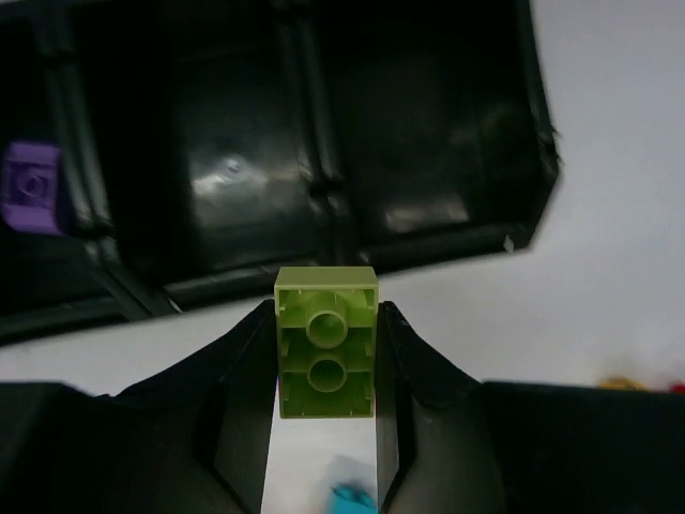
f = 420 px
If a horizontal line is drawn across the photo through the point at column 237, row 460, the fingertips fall above it.
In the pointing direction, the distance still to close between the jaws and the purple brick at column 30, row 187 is 4.8 inches.
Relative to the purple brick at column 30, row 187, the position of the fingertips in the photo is lower.
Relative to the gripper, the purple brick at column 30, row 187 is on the left.
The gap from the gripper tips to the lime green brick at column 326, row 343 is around 0.8 inches.
